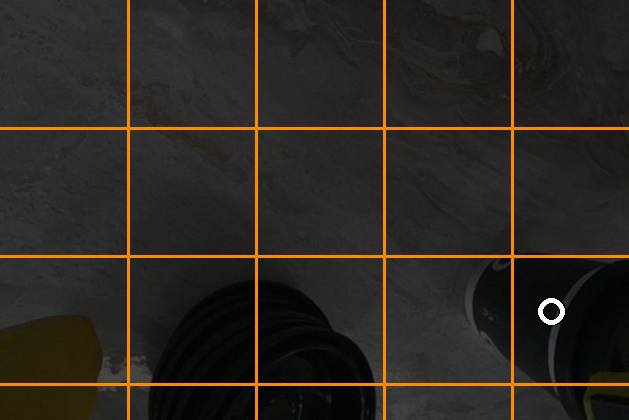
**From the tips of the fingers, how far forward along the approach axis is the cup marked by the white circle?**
around 15.1 centimetres

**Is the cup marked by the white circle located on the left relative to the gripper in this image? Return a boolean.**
false

